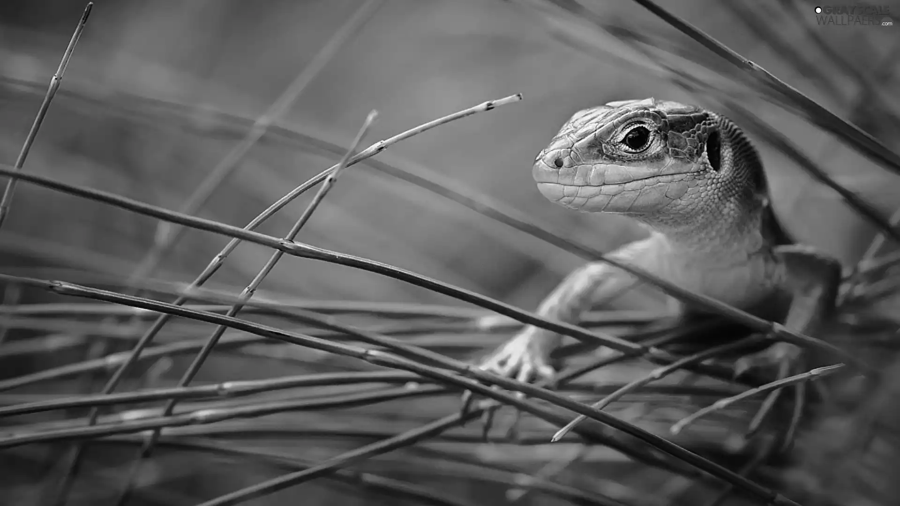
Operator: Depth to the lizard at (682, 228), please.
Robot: 0.059m.
